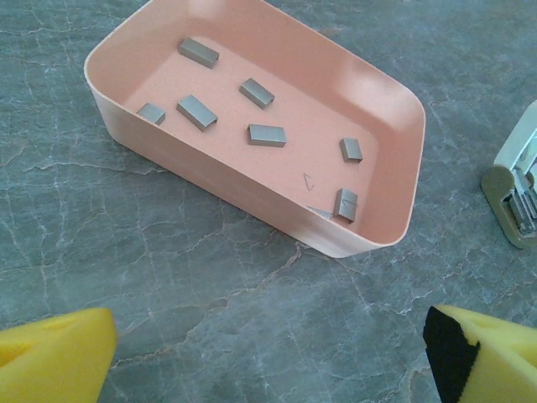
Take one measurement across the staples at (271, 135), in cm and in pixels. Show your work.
Real size ≈ 2.5 cm
Endpoints: (249, 134), (285, 137)
Size in pixels = √((285 − 249)² + (137 − 134)²) = 36 px
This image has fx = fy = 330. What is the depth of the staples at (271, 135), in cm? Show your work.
Distance = focal length × real size / size in pixels = 330 × 2.5 / 36 = 22.9 cm
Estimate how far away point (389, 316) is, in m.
0.195
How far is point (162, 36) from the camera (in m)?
0.210
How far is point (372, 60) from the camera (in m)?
0.309
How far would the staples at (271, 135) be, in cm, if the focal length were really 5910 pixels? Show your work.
Distance = focal length × real size / size in pixels = 5910 × 2.5 / 36 = 410.4 cm
